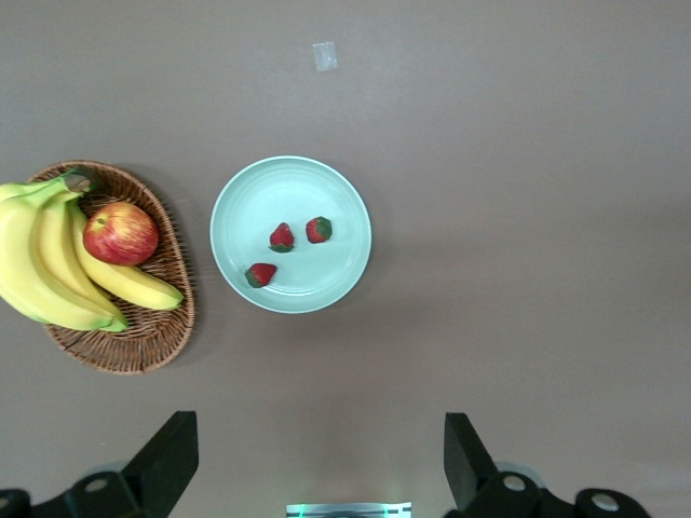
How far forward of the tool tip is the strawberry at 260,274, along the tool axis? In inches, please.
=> About 14 inches.
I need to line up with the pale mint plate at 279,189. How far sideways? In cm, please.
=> Roughly 8 centimetres to the left for the pale mint plate at 279,189.
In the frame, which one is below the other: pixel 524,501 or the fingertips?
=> Pixel 524,501 appears below the fingertips in the frame.
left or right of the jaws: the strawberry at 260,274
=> left
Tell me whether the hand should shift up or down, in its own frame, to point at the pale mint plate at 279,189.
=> In the gripper's frame, pointing straight at the pale mint plate at 279,189 requires the gripper to move up.
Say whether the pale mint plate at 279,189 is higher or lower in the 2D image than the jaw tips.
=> In the 2D image, the pale mint plate at 279,189 appears higher than the jaw tips.
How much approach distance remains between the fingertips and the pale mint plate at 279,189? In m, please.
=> Still 0.37 metres.
